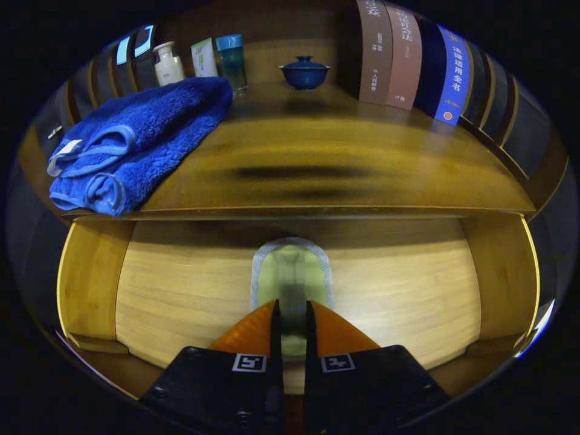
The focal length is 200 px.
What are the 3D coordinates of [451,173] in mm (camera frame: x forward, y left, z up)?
(109, -122, 41)

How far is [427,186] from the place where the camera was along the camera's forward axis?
0.329ft

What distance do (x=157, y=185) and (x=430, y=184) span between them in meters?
0.18

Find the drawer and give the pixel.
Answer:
(194, 290)

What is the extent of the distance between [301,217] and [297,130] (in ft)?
0.29

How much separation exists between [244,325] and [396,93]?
12.14 inches

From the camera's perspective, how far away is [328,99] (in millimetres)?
194

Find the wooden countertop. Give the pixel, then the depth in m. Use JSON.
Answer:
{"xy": [327, 176], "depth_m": 0.107}

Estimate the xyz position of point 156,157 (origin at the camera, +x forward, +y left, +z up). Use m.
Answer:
(0.103, 0.088, 0.046)

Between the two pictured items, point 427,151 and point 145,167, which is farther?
point 427,151

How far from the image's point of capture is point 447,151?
12.7 cm

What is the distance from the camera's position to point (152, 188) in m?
0.11

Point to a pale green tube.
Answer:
[204,58]

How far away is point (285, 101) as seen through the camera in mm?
193

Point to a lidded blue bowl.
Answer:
[304, 70]

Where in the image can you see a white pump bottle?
(168, 62)

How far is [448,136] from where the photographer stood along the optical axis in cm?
15.0

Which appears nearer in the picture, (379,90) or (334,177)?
(334,177)

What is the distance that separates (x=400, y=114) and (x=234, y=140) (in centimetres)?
18.8

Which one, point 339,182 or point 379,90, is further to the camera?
point 379,90

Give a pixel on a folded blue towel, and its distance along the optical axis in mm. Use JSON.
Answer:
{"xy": [145, 136], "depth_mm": 86}

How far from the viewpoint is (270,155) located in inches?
4.78

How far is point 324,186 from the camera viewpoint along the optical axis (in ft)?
0.33
